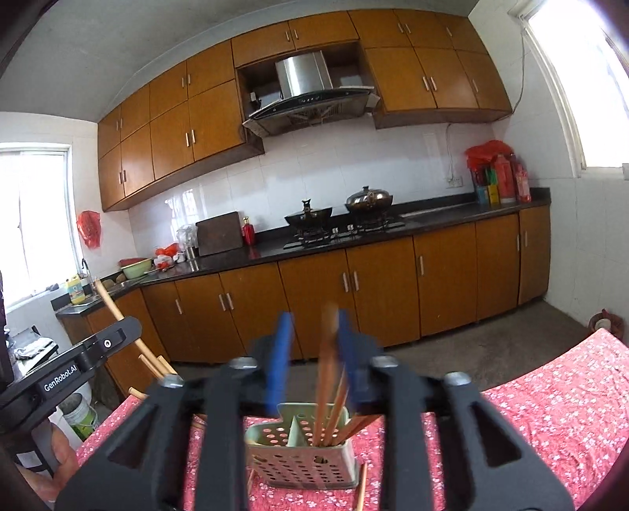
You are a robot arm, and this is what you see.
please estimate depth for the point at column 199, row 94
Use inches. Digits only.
53
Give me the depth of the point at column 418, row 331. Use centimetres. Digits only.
137
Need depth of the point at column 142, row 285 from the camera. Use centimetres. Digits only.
149
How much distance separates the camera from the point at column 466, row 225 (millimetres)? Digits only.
1191
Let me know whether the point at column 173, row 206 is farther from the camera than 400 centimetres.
no
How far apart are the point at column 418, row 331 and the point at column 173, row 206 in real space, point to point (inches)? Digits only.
88
